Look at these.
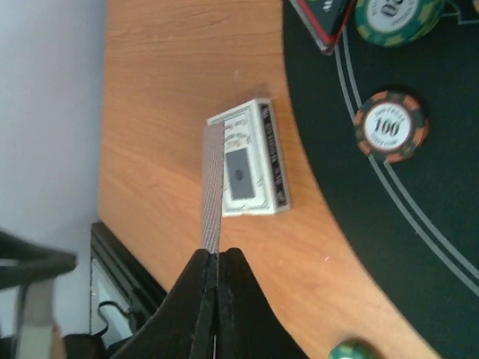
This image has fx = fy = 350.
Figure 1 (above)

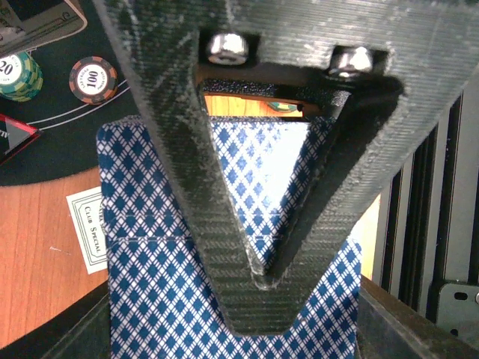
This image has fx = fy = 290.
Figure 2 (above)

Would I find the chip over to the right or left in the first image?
right
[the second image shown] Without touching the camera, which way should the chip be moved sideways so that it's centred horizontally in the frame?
right
